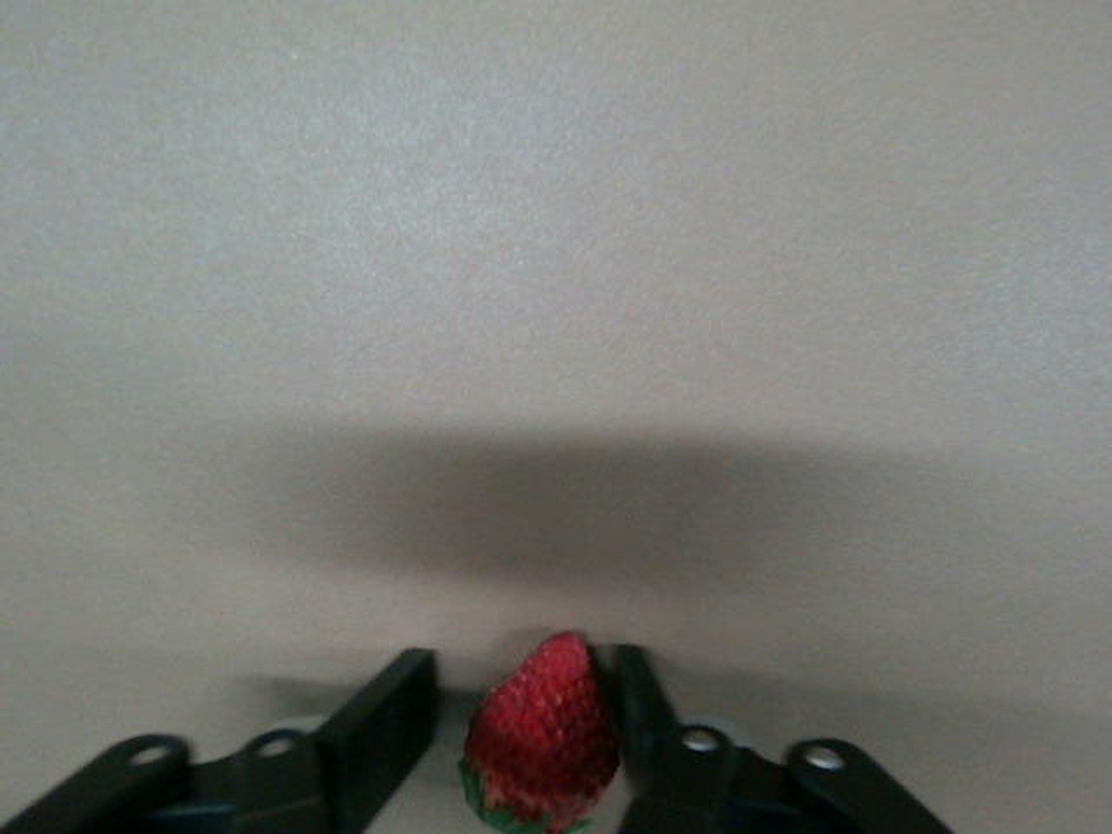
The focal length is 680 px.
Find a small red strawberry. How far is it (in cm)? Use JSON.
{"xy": [539, 765], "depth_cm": 13.0}
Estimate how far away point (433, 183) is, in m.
0.137
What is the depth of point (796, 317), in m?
0.143
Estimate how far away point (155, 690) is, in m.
0.147
